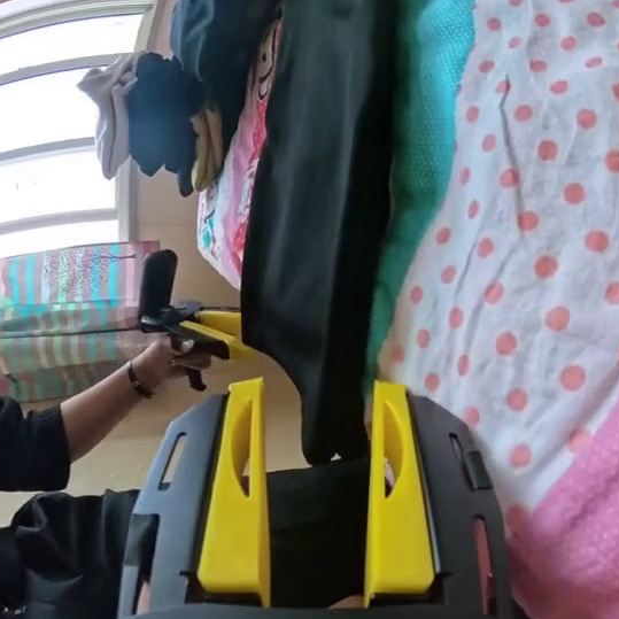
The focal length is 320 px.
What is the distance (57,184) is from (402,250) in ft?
5.55

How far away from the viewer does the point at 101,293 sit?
1.15 meters

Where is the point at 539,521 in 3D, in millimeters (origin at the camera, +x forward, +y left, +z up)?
(61, -65, -54)

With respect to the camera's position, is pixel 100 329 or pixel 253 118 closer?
pixel 253 118

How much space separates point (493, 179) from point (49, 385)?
1730 mm

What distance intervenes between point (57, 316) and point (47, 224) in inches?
21.51

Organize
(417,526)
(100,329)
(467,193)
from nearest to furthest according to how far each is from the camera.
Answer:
(417,526)
(467,193)
(100,329)

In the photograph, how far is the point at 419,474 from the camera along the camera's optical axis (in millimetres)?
73

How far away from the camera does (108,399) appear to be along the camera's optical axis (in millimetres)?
395

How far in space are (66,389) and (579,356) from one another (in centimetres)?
174.5

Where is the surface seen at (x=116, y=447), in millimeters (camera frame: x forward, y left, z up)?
(1002, 736, -473)

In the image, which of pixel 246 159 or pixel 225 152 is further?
pixel 225 152

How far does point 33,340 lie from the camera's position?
3.166 feet

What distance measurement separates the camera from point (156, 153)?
0.62 meters

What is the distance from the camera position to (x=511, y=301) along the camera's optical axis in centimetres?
9.3

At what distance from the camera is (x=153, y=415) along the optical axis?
46.36 inches

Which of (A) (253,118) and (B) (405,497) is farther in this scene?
(A) (253,118)

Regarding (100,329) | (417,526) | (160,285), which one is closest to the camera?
(417,526)

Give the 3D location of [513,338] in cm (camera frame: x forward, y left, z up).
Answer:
(8.9, -6.4, -0.6)

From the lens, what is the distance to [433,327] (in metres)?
0.12

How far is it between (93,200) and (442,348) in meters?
1.67

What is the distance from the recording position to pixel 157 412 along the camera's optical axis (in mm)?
1193

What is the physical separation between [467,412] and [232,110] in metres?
0.65
